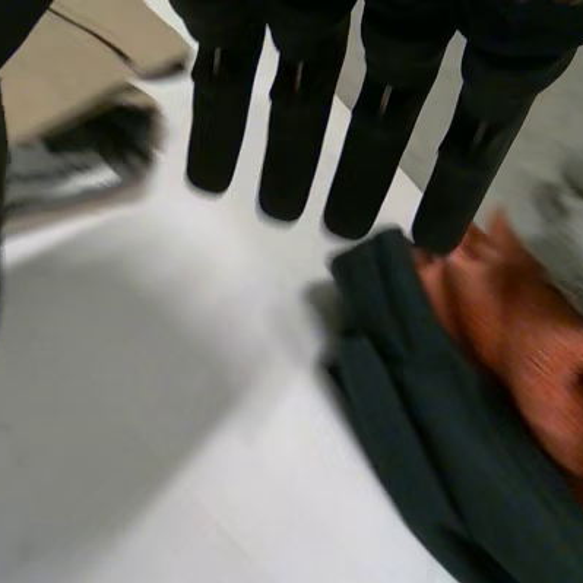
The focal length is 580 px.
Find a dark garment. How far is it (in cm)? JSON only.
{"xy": [487, 503], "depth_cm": 23.2}
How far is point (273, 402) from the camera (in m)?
0.239
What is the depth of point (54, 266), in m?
0.203
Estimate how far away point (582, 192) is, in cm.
20.4
